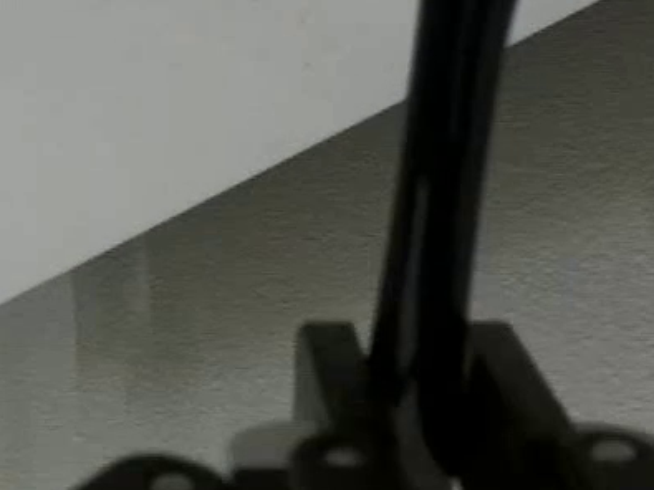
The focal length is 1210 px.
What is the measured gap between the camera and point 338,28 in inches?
15.17

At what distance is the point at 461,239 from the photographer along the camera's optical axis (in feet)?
0.500

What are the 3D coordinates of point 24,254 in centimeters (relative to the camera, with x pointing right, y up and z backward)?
(-11.6, -0.3, -45.5)

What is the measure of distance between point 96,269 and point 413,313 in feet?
2.039

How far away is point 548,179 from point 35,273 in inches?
11.27

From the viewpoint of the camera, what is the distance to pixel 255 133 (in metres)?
0.420

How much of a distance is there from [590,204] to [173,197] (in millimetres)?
259

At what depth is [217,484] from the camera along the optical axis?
120 millimetres

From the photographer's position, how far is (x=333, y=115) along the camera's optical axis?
0.418m

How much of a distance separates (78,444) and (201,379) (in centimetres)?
9.6

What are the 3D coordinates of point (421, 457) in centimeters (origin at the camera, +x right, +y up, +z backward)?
(1.2, -2.8, -16.0)

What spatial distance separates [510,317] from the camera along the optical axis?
2.051ft

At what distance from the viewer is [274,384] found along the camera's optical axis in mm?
664

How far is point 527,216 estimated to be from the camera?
635 mm

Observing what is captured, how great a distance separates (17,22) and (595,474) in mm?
282

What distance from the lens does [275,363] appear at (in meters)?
0.669

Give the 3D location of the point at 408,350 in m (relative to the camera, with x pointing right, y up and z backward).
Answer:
(0.010, -0.013, -0.156)
